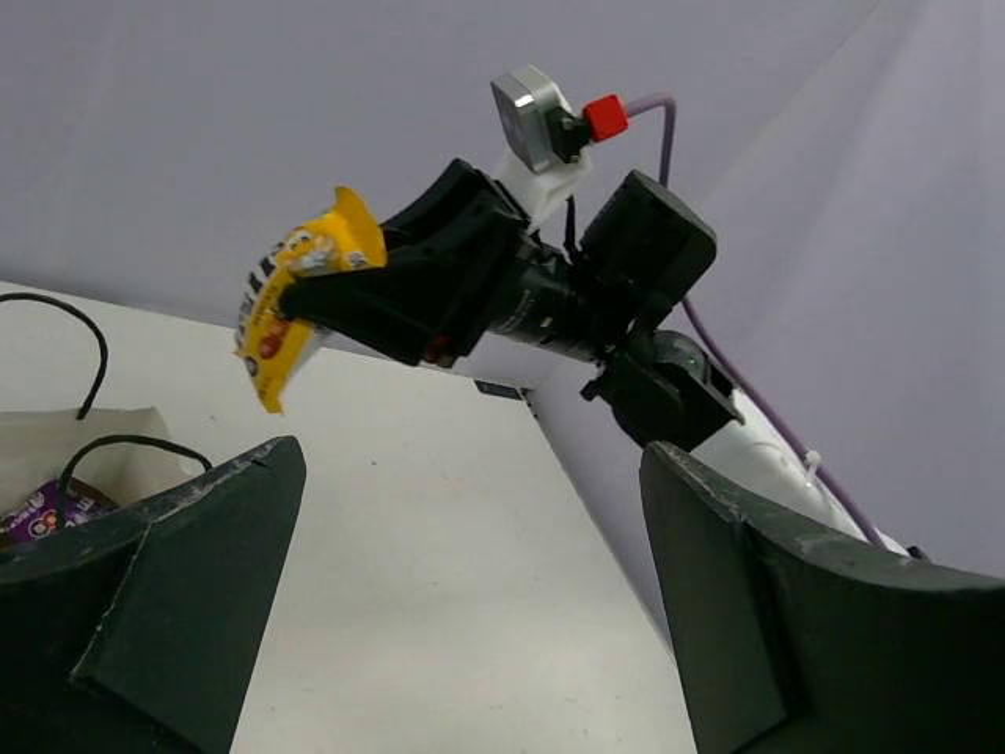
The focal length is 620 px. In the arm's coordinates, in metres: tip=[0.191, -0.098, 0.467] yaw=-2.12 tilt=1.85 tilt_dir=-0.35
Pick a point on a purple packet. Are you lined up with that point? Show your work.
Purple packet: pixel (33, 522)
Going straight down, the gripper lands: below the picture
Gap right in the picture ≈ -0.133 m
Gap up in the picture ≈ 0.162 m
Picture right, in the arm's axes = (cos(yaw), sin(yaw)) = (cos(-2.12), sin(-2.12)) = (-0.522, -0.853)
Picture up, in the arm's axes = (-sin(yaw), cos(yaw)) = (0.853, -0.522)
Move = gap right · picture right + gap up · picture up = -0.133 · (-0.522, -0.853) + 0.162 · (0.853, -0.522) = (0.208, 0.029) m
New position = tip + move = (0.191, -0.098) + (0.208, 0.029) = (0.399, -0.069) m
Length of the move = √(0.208² + 0.029²) = 0.210 m
Lined up (within 0.02 m)? 0.210 ≥ 0.02, so no
